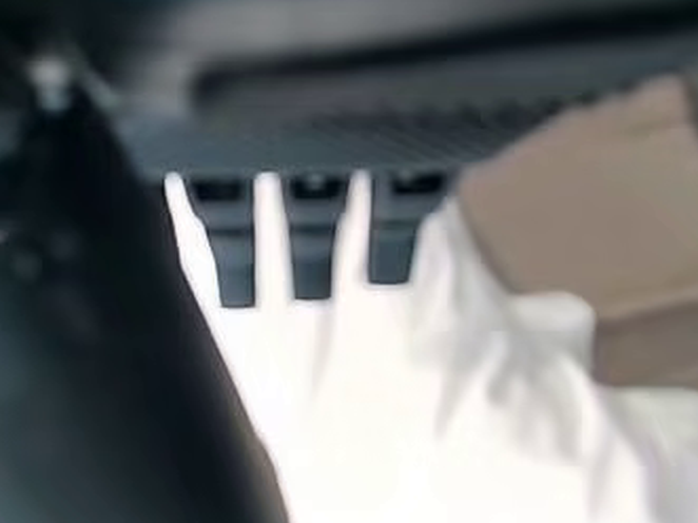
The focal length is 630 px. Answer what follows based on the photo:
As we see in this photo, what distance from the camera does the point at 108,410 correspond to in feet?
0.191

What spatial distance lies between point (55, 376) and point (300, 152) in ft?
0.127

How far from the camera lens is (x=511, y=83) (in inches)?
2.55

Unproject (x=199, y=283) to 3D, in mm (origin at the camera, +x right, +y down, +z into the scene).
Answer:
(-42, 6, 175)

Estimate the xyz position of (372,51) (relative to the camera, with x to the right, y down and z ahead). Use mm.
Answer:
(2, -18, 57)

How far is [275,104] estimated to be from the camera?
6.3cm

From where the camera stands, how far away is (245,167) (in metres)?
0.083

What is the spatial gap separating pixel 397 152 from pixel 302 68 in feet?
0.084

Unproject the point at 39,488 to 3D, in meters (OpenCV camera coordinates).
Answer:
(-0.030, 0.022, 0.057)

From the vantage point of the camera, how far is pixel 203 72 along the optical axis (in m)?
0.057

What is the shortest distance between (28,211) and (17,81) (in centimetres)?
1.1

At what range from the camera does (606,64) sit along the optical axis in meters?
0.064

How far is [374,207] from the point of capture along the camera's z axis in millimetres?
142

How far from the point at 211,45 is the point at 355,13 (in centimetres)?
1.2

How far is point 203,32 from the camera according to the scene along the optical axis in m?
0.054

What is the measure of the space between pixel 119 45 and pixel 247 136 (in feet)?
0.063

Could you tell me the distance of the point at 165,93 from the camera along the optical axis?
0.059 meters
